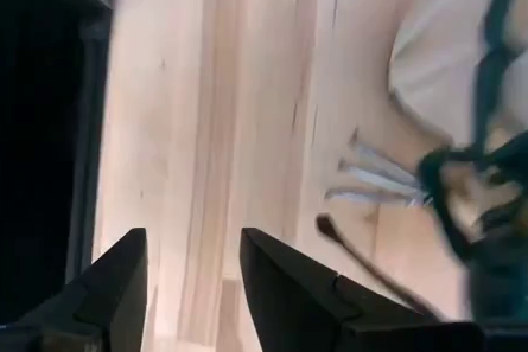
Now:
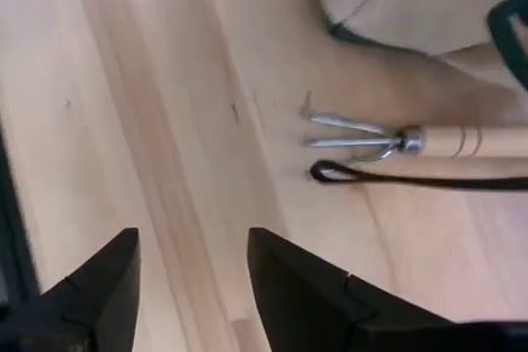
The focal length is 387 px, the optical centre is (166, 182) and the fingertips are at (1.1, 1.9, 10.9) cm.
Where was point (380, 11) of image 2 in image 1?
[429, 96]
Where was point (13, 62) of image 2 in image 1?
[133, 21]
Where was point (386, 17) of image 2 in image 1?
[433, 102]
